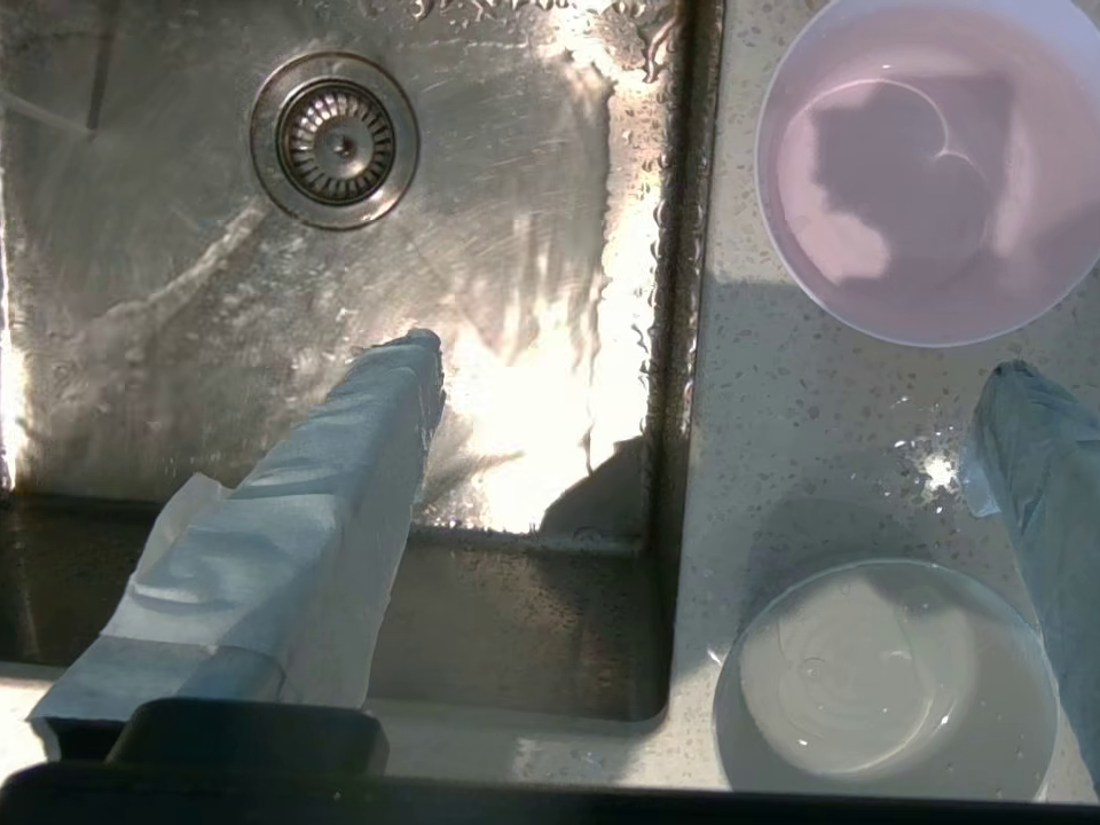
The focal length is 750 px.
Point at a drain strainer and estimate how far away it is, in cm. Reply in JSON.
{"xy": [335, 135], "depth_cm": 50.9}
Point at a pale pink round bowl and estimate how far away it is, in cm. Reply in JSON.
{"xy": [945, 147], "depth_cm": 27.4}
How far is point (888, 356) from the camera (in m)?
0.286
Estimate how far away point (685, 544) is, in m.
0.301
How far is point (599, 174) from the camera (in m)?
0.496
